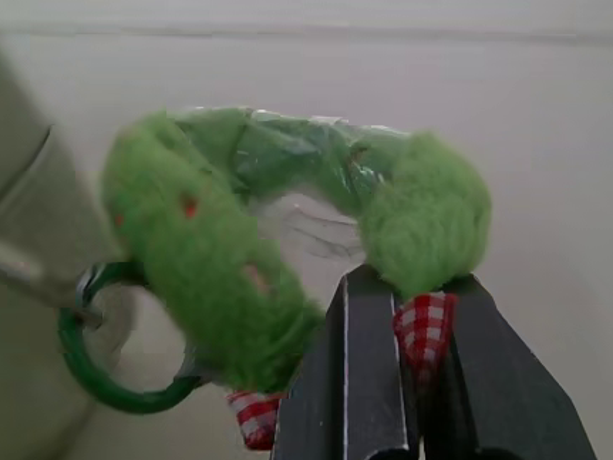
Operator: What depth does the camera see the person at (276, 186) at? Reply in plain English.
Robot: No person in view, so I can't say.
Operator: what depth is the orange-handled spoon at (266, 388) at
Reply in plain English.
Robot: I can't find the orange-handled spoon in this picture.
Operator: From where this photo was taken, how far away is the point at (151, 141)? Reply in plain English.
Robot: The estimated depth of the point at (151, 141) from the camera is 10.7 cm.
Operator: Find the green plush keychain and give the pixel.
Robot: (199, 239)
